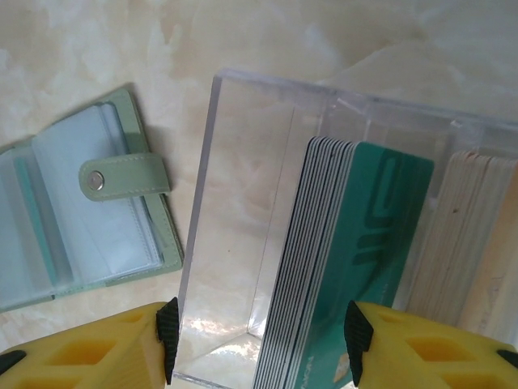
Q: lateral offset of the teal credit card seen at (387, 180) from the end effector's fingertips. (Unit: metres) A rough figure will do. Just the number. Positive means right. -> 0.04
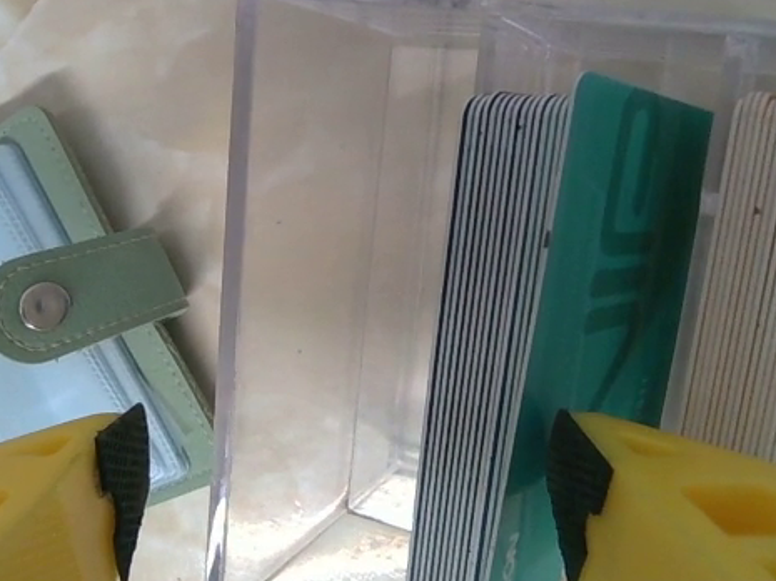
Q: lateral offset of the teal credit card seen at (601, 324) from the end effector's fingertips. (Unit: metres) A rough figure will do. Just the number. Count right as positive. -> 0.04
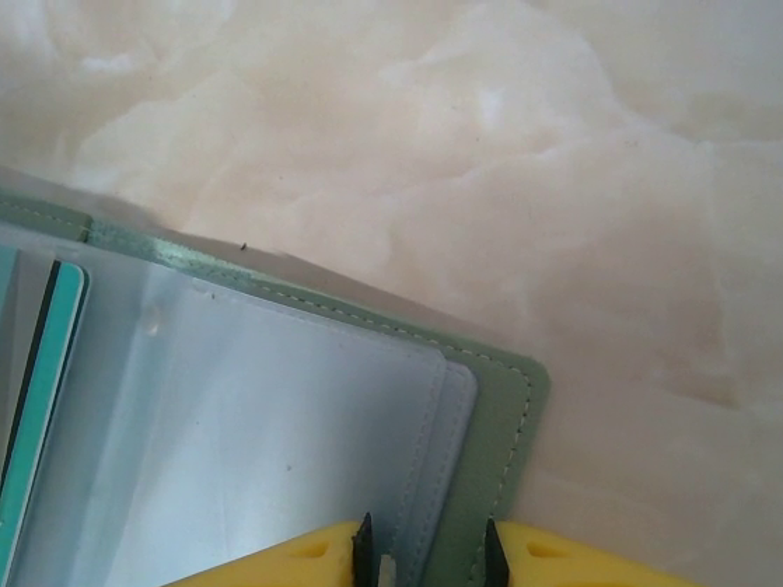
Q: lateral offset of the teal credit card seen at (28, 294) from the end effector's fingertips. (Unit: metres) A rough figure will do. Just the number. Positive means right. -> -0.08
